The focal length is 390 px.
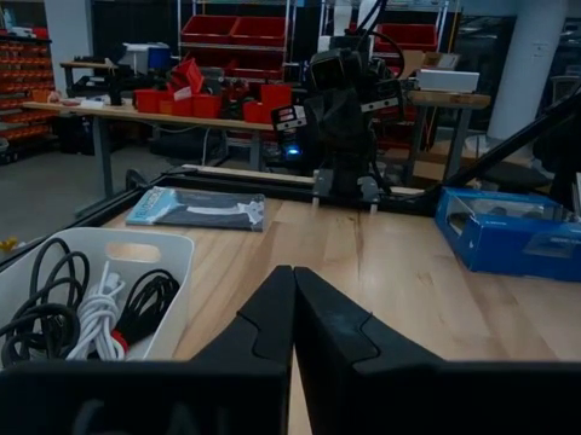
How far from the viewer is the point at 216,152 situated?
3071 mm

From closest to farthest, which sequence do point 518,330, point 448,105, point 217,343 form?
point 217,343, point 518,330, point 448,105

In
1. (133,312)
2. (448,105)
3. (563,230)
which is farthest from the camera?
(448,105)

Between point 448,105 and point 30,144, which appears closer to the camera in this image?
point 448,105

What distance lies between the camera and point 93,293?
339 millimetres

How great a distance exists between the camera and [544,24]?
4.920 metres

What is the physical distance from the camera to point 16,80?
3995 mm

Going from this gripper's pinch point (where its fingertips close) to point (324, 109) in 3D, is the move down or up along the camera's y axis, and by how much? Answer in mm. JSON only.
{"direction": "up", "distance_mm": 170}

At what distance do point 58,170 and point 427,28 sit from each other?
3990mm

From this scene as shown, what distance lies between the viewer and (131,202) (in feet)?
2.258

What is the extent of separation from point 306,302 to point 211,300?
0.359 meters

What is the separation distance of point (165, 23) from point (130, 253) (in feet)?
16.487

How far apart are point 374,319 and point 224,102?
2.429 metres

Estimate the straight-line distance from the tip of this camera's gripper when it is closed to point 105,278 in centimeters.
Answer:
29.8

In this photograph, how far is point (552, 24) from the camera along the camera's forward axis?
4895 mm

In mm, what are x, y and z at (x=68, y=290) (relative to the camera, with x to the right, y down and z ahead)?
(-210, 69, 354)

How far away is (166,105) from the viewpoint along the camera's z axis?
7.544 ft

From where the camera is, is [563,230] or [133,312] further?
[563,230]

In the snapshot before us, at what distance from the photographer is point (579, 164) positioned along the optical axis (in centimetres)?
69.1

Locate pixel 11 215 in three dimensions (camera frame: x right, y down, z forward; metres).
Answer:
(-2.053, -0.014, 2.721)

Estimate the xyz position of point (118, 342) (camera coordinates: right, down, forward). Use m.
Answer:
(-0.141, 0.102, 0.308)

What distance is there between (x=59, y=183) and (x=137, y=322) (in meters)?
3.774

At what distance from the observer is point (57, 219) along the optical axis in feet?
9.015

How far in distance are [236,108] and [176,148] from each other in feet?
3.270

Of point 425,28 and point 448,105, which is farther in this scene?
point 425,28

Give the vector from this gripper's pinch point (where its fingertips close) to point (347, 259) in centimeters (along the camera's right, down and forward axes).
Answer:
(7.6, 3.8, 43.9)

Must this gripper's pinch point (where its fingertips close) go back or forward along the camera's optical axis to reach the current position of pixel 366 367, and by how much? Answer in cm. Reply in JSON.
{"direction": "back", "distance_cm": 5.1}
